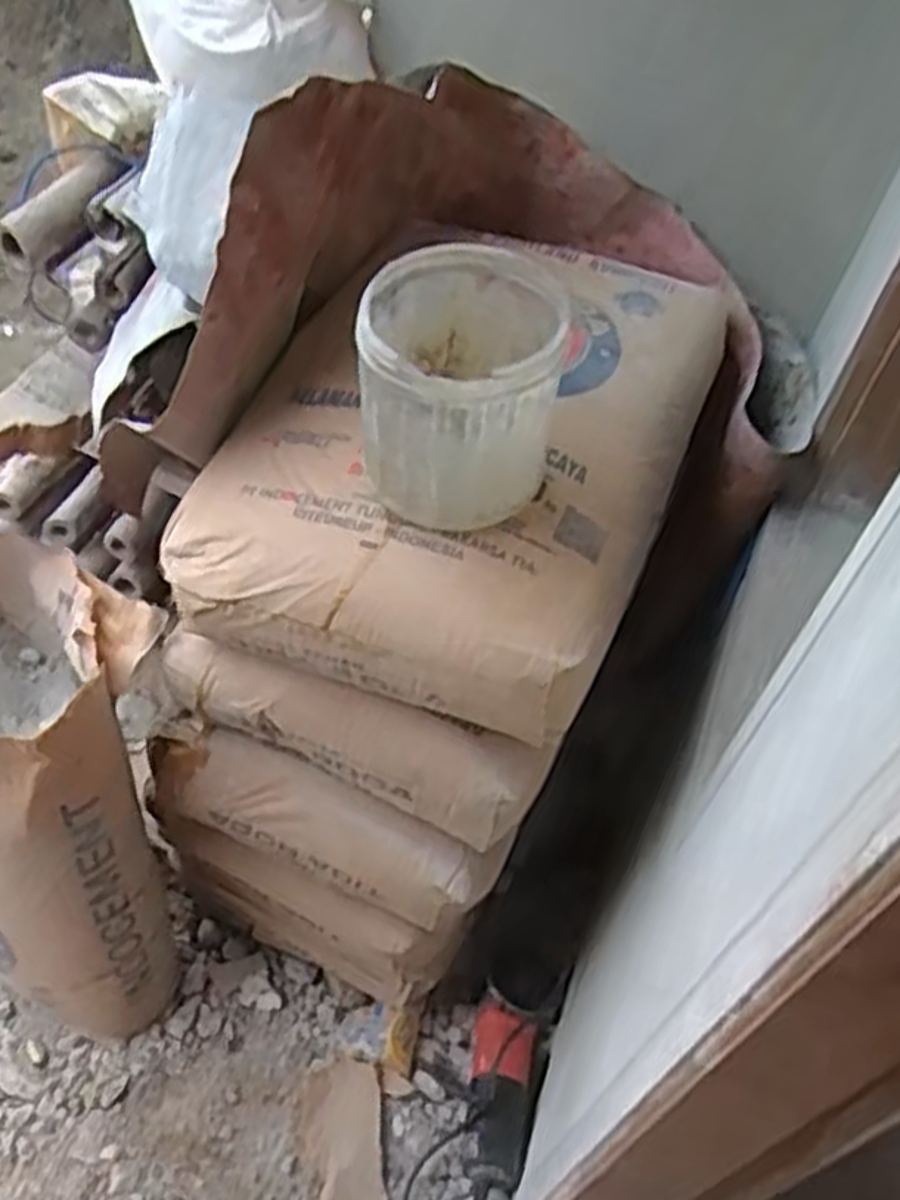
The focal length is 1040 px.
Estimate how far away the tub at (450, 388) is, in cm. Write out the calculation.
Edge pixels: (461, 242), (461, 534)
Physical span ~ 21.4 cm
Span in pixels = 534 - 242 = 292 px
Distance from the camera = focal length * physical span / span in pixels = 1040 * 21.4 / 292 = 76.2 cm
